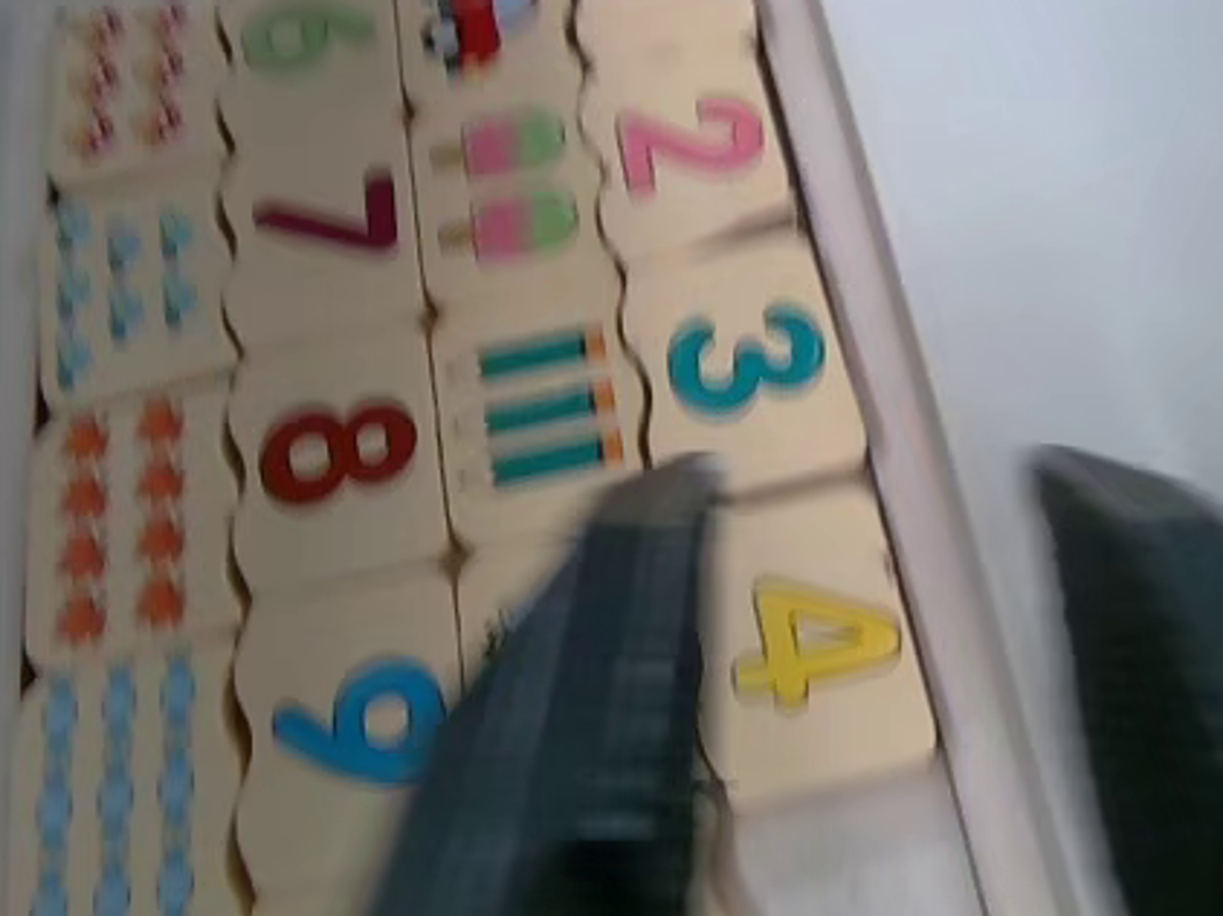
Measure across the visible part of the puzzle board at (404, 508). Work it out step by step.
Real size ≈ 12.3 cm
Opposite edges: (18, 586), (925, 405)
Size in the image = √((925 − 18)² + (586 − 405)²) = 925 px
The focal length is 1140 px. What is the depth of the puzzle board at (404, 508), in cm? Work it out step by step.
Depth = focal length × real size / size in the image = 1140 × 12.3 / 925 = 15.2 cm
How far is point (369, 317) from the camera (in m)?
0.160
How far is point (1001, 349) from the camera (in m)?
0.156
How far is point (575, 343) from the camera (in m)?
0.156
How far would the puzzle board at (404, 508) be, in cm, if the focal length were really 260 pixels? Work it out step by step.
Depth = focal length × real size / size in the image = 260 × 12.3 / 925 = 3.5 cm
